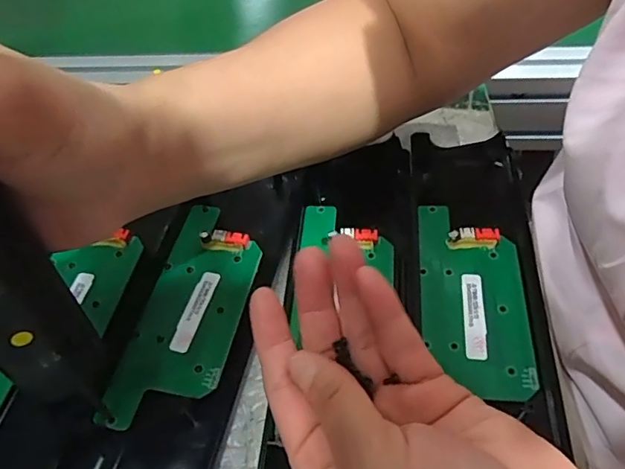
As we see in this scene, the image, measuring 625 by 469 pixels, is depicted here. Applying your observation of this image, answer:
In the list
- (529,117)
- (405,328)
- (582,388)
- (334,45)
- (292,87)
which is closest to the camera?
(405,328)

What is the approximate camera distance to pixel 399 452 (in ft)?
0.486

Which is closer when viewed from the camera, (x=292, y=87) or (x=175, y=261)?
(x=292, y=87)

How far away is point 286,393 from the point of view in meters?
0.191

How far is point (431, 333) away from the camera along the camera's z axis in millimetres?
265

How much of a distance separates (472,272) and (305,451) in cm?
15.0

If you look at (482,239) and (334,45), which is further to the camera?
(482,239)

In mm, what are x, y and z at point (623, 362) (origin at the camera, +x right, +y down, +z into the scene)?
(142, 58, 233)

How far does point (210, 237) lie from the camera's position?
305mm

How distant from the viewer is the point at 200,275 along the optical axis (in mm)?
294

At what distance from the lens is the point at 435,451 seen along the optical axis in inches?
5.84

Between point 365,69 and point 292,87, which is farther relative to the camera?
point 365,69

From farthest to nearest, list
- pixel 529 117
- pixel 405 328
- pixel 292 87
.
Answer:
1. pixel 529 117
2. pixel 292 87
3. pixel 405 328

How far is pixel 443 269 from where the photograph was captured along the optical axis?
0.286 meters

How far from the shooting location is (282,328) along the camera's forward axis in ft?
0.659

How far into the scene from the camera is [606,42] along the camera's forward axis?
7.39 inches

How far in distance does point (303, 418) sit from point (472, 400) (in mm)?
62

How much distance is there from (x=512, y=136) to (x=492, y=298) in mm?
238

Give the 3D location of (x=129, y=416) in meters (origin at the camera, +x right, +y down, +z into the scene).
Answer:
(-0.090, 0.089, 0.250)

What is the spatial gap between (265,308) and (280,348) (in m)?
0.017

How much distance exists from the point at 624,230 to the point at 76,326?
0.636ft

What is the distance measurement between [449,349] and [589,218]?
0.322 ft

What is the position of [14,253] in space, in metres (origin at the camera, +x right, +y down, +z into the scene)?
(-0.099, 0.006, 0.169)
